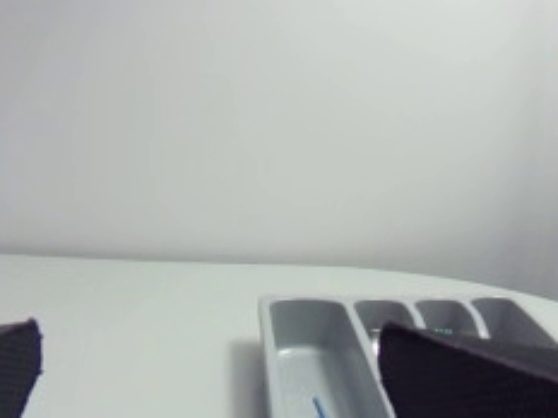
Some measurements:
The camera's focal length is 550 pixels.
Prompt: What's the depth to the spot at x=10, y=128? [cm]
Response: 74.2

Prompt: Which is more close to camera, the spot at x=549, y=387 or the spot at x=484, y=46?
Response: spot at x=549, y=387

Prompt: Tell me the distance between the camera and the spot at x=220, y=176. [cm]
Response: 79.5

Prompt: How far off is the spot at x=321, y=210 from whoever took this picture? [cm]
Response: 82.5

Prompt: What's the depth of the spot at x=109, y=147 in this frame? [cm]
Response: 76.7

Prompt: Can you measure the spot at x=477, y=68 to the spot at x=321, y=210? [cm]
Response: 33.4

